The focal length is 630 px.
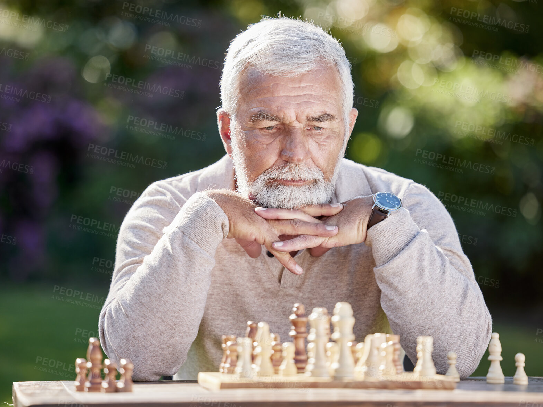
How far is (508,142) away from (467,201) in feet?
2.76

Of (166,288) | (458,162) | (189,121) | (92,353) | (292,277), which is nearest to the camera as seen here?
(92,353)

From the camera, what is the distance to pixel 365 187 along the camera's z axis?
323 centimetres

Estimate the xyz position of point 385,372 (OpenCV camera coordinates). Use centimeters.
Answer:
(37, 54, 203)

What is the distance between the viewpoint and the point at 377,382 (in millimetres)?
1908

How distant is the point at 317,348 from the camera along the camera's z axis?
6.54 feet

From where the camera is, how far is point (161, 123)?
9262mm

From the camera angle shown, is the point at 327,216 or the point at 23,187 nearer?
the point at 327,216

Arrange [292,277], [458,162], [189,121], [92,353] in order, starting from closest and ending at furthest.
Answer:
[92,353]
[292,277]
[458,162]
[189,121]

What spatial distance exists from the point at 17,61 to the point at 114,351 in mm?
8327

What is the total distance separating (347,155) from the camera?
29.3 ft

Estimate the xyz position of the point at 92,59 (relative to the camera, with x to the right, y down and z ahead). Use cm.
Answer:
(-285, -229, 1010)

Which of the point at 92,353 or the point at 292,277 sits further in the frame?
the point at 292,277

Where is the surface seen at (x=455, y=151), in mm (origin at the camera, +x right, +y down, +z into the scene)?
(2191, -619, 7494)

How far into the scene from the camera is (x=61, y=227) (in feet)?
31.1

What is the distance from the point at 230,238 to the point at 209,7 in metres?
8.16

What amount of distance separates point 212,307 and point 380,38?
26.6 feet

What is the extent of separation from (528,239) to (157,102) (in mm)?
5415

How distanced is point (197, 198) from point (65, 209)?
7578 mm

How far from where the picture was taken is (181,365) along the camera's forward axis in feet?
10.5

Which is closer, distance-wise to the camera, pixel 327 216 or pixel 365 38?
pixel 327 216

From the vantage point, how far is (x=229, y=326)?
9.68ft

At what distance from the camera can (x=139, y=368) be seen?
250 cm
